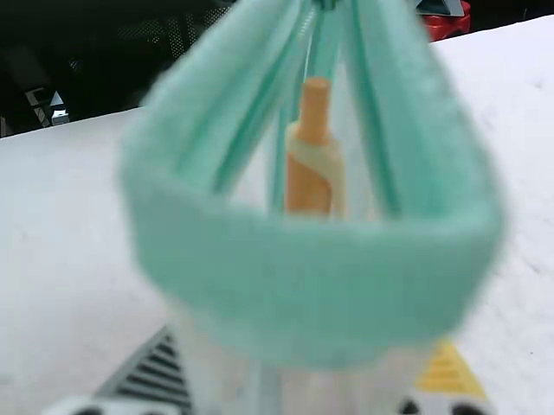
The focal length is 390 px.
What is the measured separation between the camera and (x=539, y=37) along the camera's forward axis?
538 millimetres

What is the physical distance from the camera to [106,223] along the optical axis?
31.9 cm

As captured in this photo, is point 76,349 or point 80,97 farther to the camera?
point 80,97

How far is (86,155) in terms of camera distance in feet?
1.26

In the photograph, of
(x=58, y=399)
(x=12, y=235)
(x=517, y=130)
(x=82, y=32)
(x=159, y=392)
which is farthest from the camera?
(x=82, y=32)

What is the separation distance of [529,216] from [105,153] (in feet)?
1.25

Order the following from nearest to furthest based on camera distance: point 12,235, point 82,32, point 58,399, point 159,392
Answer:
point 159,392 → point 58,399 → point 12,235 → point 82,32

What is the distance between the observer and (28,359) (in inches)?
9.45

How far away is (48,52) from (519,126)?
578 mm

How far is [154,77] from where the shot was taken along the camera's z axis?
1.924 ft

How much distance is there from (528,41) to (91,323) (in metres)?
0.62

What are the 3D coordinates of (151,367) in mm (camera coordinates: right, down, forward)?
(-22, 28, 69)

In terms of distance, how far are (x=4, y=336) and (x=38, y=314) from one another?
2.3cm

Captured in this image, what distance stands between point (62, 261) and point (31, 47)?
37.5cm

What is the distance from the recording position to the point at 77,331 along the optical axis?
0.828 feet

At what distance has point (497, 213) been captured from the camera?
0.24 m

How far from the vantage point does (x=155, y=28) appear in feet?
1.74

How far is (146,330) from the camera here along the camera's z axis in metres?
0.25

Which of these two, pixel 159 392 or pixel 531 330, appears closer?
pixel 159 392

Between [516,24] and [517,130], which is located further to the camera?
[516,24]

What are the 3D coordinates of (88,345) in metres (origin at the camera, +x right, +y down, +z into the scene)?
(-0.118, 0.085, 0.245)

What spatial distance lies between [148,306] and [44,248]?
0.11m

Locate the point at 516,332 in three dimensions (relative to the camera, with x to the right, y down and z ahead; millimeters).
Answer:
(147, 76, 241)
